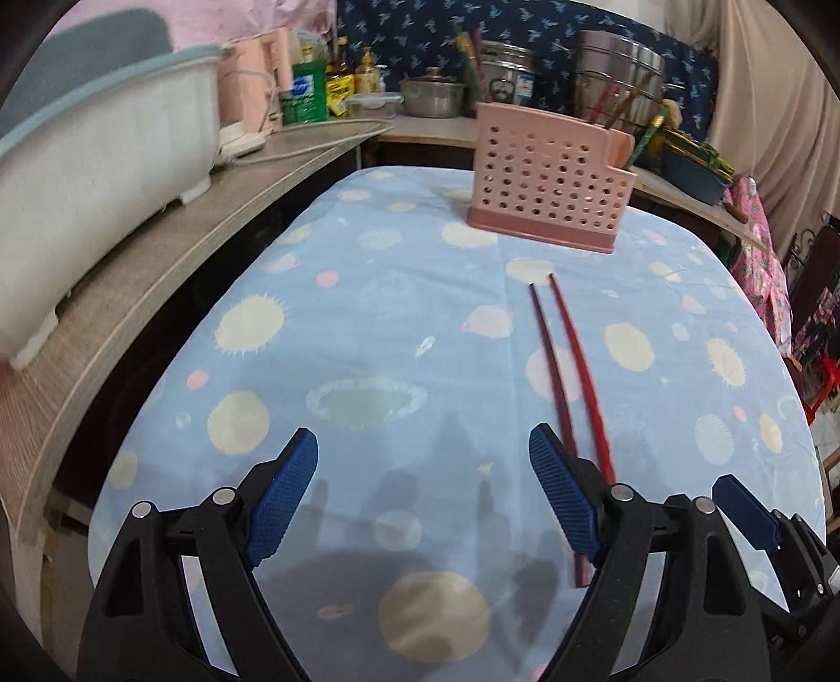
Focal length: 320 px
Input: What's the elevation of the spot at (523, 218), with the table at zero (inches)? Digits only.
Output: 0.8
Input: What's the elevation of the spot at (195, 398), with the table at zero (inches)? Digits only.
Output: 0.0
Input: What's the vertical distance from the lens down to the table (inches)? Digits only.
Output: 6.8
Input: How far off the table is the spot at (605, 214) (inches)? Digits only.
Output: 1.8
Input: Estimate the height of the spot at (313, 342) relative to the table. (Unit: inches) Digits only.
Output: 0.0
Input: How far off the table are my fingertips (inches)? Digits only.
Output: 2.0
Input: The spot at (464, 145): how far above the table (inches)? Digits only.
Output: 0.7
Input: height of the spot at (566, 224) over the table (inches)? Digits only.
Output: 0.9
